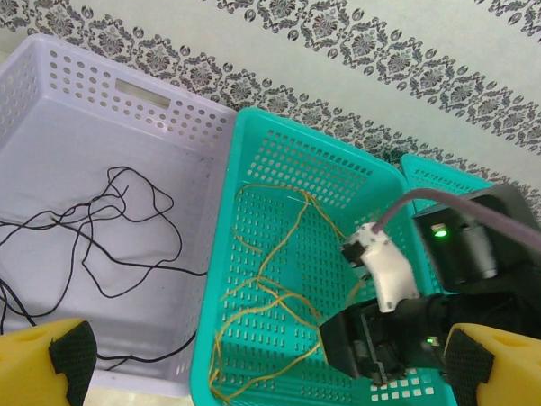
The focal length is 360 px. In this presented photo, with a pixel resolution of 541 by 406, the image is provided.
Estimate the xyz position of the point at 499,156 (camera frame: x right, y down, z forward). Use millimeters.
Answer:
(410, -84, 634)

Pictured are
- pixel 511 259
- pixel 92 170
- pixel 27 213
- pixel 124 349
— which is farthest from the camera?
pixel 92 170

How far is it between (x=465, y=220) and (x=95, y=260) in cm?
33.9

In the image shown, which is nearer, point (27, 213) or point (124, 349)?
point (124, 349)

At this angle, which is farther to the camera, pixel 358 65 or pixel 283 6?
pixel 358 65

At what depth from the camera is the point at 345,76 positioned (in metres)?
0.50

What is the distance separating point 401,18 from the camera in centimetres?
43.8

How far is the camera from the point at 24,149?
39.5cm

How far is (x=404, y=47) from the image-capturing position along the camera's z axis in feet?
1.54

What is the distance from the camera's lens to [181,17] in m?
0.43

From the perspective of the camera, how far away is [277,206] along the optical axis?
0.51m

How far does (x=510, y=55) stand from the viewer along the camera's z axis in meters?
0.48

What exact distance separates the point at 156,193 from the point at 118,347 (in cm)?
18.5

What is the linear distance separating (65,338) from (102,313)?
0.29 metres

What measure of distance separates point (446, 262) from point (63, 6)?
49.0 centimetres

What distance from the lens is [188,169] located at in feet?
1.58

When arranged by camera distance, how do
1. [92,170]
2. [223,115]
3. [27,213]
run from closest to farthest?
[27,213] → [92,170] → [223,115]

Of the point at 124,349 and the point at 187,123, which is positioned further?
the point at 187,123

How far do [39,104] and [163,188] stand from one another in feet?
0.60

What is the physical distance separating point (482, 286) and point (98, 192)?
0.39 meters

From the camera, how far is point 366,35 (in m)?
0.46

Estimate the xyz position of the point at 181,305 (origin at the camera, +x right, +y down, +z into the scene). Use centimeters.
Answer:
(-9.5, 11.0, 37.6)

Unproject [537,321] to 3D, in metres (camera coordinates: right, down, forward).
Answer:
(0.151, 0.067, 0.198)
